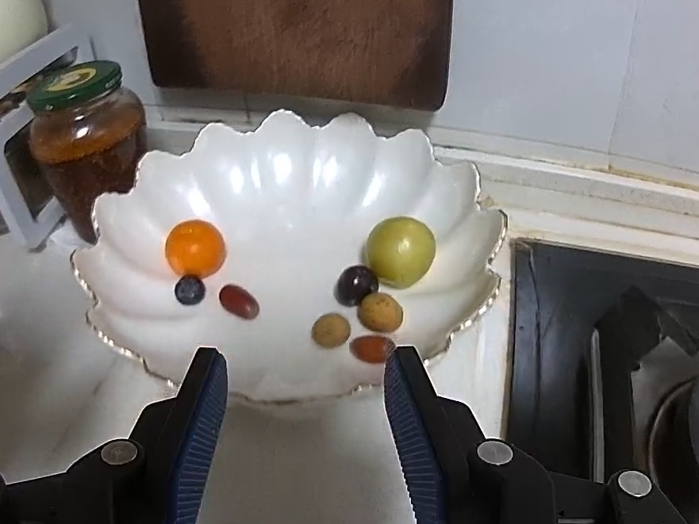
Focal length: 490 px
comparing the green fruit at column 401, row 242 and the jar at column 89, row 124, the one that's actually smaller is the green fruit.
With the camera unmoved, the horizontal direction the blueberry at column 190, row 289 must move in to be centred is right.
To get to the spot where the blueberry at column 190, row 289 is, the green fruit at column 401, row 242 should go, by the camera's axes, 5.6 inches left, 1.3 inches down and 0.7 inches forward.
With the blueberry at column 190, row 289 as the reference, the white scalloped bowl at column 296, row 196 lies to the right in the picture.
